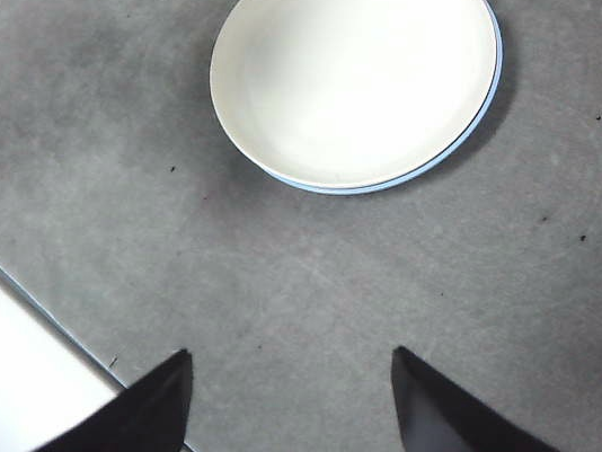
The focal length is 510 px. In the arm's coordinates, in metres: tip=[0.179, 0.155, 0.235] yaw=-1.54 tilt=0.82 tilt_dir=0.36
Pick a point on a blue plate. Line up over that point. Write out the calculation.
Blue plate: pixel (484, 107)
Where the gripper would land: (403, 420)
Error right in the picture ≈ 0.071 m
Error up in the picture ≈ 0.188 m
Picture right, in the arm's axes = (cos(yaw), sin(yaw)) = (cos(-1.54), sin(-1.54)) = (0.031, -1.000)
Picture up, in the arm's axes = (-sin(yaw), cos(yaw)) = (1.000, 0.031)
Move = error right · picture right + error up · picture up = 0.071 · (0.031, -1.000) + 0.188 · (1.000, 0.031) = (0.190, -0.065) m
New position = tip + move = (0.179, 0.155) + (0.190, -0.065) = (0.369, 0.090) m
Length of the move = √(0.190² + (-0.065)²) = 0.201 m
Lined up before the move (within 0.02 m)? 0.201 ≥ 0.02, so no
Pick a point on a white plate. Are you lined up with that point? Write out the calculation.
White plate: pixel (355, 77)
Where the gripper would land: (403, 420)
Error right in the picture ≈ -0.013 m
Error up in the picture ≈ 0.247 m
Picture right, in the arm's axes = (cos(yaw), sin(yaw)) = (cos(-1.54), sin(-1.54)) = (0.031, -1.000)
Picture up, in the arm's axes = (-sin(yaw), cos(yaw)) = (1.000, 0.031)
Move = error right · picture right + error up · picture up = -0.013 · (0.031, -1.000) + 0.247 · (1.000, 0.031) = (0.247, 0.021) m
New position = tip + move = (0.179, 0.155) + (0.247, 0.021) = (0.426, 0.176) m
Length of the move = √(0.247² + 0.021²) = 0.248 m
Lined up (within 0.02 m)? 0.248 ≥ 0.02, so no
